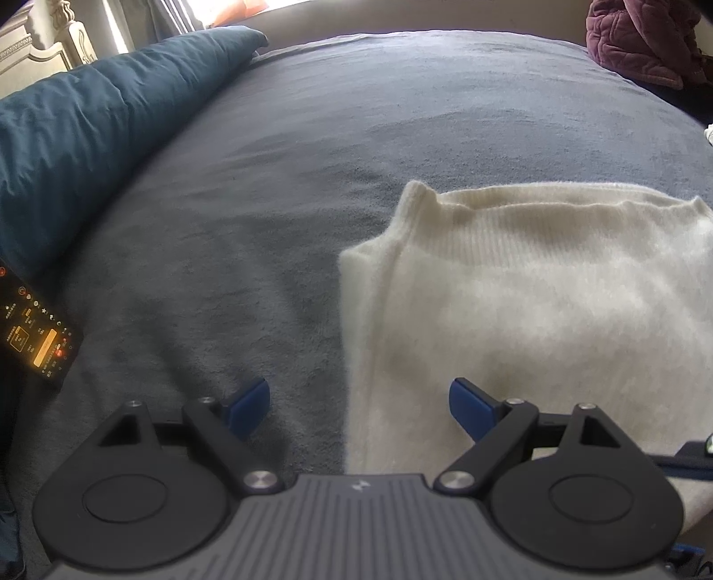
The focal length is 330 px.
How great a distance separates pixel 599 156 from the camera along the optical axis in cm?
29.7

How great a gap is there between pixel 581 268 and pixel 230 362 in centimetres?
25.4

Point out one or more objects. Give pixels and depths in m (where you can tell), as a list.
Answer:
- maroon garment (642, 40)
- cream knitted sweater (534, 304): 0.183 m
- grey bedspread (311, 133): 0.390 m
- teal pillow (89, 120)
- lit screen (35, 330)

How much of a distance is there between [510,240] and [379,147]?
0.207 m

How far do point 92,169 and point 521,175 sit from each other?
1.792 ft

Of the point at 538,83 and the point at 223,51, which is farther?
the point at 223,51

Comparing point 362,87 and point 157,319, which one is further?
point 362,87

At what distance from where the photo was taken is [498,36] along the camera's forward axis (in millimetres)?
673

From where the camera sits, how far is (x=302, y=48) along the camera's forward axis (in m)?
0.721

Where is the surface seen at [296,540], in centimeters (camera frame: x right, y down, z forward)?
(-1.1, 3.9, 4.5)

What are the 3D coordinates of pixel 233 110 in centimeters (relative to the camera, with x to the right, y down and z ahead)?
(-23.0, -35.3, 50.2)

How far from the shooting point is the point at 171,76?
44.2 centimetres

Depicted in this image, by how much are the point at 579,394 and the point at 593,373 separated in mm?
16

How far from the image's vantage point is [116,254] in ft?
1.054

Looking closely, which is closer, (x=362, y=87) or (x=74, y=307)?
(x=74, y=307)

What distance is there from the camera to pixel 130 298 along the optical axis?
0.904 feet

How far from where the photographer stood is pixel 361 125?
38.4cm

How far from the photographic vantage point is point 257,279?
0.852ft
